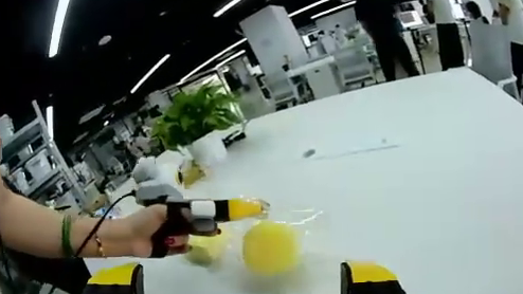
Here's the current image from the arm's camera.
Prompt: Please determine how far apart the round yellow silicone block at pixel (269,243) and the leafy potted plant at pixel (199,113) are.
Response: 66.0 cm

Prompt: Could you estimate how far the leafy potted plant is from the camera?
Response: 82.9 cm

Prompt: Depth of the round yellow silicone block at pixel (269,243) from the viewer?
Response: 28.1 cm

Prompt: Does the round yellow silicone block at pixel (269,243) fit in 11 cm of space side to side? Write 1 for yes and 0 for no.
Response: 1

